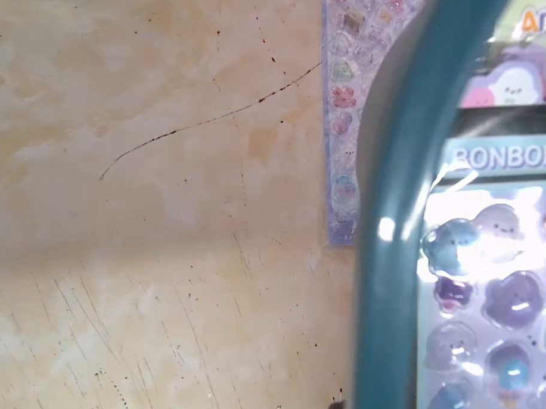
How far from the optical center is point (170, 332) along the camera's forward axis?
0.666 ft

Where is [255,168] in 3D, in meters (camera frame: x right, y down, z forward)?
(-0.007, -0.018, 0.219)

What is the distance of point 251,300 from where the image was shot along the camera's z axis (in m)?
0.208

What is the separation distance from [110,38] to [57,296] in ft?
0.391

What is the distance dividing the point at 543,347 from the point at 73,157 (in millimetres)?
208

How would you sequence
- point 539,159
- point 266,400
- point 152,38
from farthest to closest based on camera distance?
point 152,38 > point 266,400 > point 539,159

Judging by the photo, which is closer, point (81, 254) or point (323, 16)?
point (81, 254)

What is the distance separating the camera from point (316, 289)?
21.1cm

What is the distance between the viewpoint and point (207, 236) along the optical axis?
21.1cm

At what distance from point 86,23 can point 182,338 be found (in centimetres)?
15.3

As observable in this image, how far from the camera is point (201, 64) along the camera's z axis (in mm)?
224

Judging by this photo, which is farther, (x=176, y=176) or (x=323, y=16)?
(x=323, y=16)

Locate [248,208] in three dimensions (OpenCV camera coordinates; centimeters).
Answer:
(-1.1, 0.2, 21.5)

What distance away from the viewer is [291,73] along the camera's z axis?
22.8 centimetres

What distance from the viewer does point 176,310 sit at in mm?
205

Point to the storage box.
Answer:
(391, 168)

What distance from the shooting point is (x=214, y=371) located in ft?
0.661
